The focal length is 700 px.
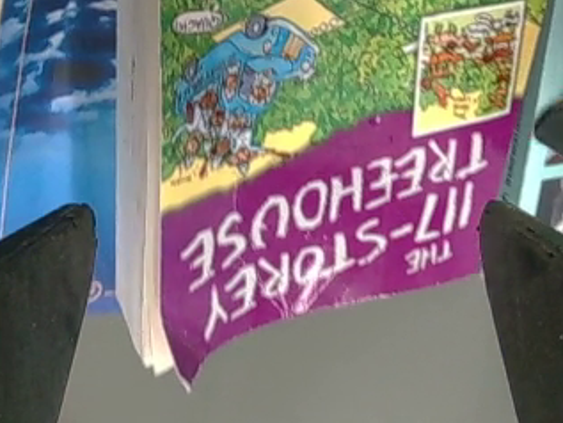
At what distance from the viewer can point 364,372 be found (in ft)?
1.098

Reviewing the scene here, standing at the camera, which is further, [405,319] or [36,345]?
[405,319]

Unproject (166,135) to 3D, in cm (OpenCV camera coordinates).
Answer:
(-2.7, -1.8, 16.3)

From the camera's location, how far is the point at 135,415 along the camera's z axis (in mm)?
291

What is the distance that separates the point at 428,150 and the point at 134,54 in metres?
0.099

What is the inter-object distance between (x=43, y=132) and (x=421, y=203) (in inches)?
4.59

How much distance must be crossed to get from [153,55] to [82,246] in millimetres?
44

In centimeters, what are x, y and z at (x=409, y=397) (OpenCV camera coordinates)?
(6.4, 9.1, 35.7)

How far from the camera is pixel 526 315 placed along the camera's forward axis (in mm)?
122

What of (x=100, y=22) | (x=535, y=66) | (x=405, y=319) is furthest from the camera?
(x=405, y=319)

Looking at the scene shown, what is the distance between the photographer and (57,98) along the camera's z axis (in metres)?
0.185

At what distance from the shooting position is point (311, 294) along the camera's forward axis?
0.218 m

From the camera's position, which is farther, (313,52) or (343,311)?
(343,311)

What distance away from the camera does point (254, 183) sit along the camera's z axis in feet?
0.611

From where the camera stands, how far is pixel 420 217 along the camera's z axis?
22.5 cm

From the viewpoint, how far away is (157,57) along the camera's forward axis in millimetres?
153

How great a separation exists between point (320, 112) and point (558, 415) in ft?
0.330

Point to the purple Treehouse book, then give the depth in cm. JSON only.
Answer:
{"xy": [345, 59], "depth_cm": 18.2}
